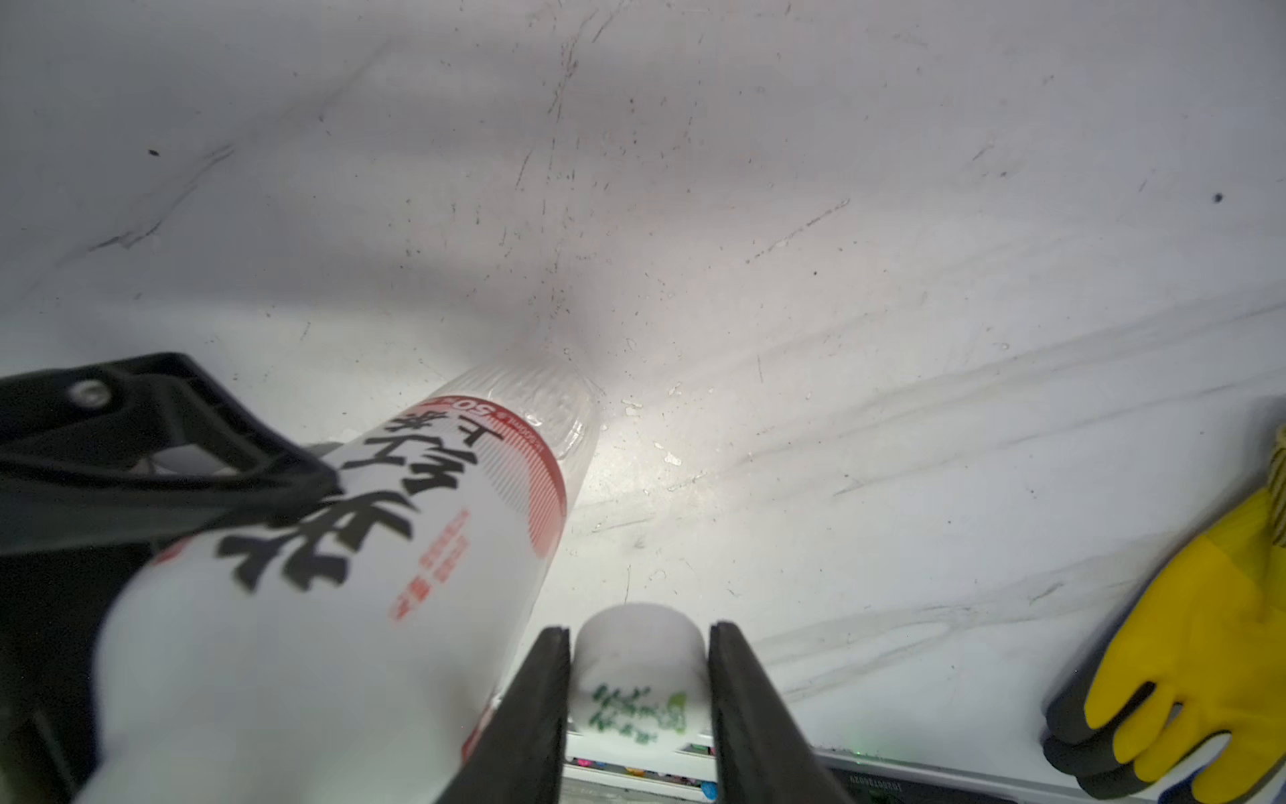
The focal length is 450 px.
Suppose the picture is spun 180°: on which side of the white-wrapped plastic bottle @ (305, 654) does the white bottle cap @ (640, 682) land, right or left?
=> Left
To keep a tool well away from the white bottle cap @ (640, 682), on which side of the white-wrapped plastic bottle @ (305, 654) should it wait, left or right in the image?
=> Left
